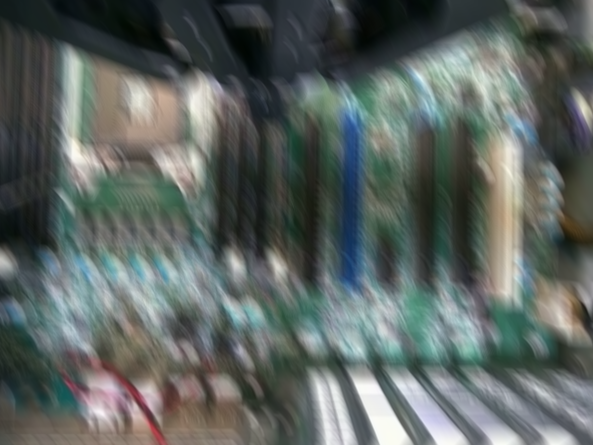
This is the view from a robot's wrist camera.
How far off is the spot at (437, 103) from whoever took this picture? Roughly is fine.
From where the picture was taken, the spot at (437, 103) is about 203 mm away.
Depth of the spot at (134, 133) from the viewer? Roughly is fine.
In camera coordinates, the spot at (134, 133) has a depth of 196 mm.
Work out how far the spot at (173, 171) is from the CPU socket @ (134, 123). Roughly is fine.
The direct distance between the spot at (173, 171) and the CPU socket @ (134, 123) works out to 35 mm.
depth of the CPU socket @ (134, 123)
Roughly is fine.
In this image, the depth of the CPU socket @ (134, 123) is roughly 196 mm.
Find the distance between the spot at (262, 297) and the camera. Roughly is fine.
From where the picture was taken, the spot at (262, 297) is about 198 mm away.
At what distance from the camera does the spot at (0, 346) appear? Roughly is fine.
Seen from the camera, the spot at (0, 346) lies at a depth of 195 mm.
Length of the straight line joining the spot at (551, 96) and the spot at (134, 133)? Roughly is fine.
Taking depth into account, the spot at (551, 96) and the spot at (134, 133) are 220 mm apart.
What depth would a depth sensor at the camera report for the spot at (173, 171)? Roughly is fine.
The camera is separated from the spot at (173, 171) by 194 mm.
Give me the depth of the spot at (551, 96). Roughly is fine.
The spot at (551, 96) lies at roughly 186 mm from the camera.
